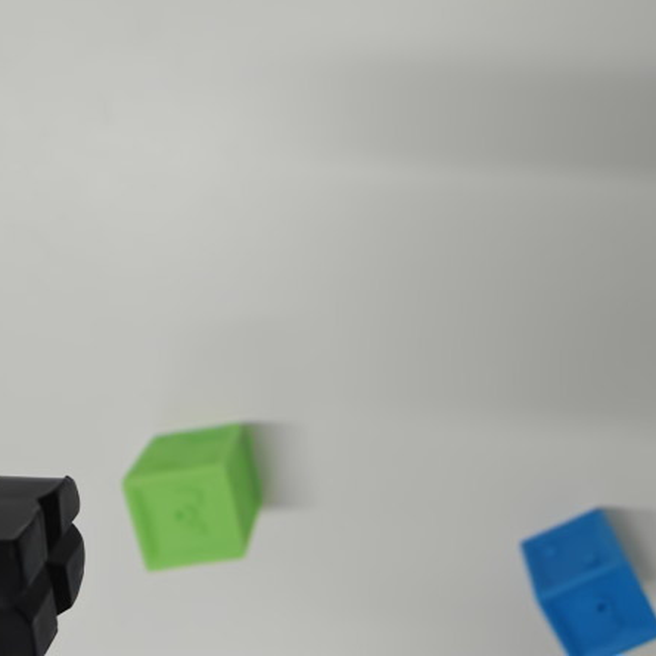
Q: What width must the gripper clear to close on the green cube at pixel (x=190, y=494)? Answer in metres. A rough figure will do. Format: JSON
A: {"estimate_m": 0.08}
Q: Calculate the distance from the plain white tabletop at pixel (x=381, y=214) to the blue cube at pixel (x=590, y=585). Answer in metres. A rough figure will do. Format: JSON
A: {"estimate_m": 0.23}
